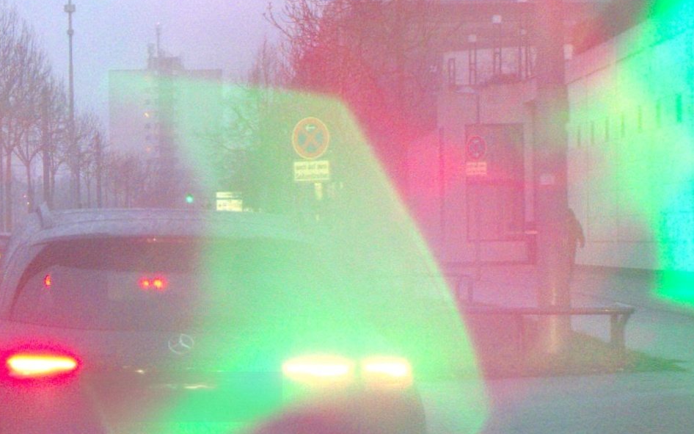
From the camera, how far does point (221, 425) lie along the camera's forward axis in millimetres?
8187

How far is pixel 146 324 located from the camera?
8.19m

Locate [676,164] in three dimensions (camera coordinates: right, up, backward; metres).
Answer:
(7.09, 1.13, -54.78)

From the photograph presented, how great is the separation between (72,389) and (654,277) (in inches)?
75.9

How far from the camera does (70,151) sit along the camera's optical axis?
26.8 feet

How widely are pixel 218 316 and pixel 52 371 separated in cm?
58

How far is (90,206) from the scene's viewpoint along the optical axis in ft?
26.8

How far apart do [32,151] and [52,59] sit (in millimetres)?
305

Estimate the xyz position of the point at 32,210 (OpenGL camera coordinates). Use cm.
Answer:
(-104, 2, -824)

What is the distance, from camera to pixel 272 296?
8253mm

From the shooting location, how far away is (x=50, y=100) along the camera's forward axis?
8198 mm

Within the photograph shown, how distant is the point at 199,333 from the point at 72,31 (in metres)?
1.06

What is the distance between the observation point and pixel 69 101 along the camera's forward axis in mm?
8234

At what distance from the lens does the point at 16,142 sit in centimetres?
818

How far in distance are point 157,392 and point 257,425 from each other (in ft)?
1.13

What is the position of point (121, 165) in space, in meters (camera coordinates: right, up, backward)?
(-0.74, 0.17, -8.21)

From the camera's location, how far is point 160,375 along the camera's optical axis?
820 cm
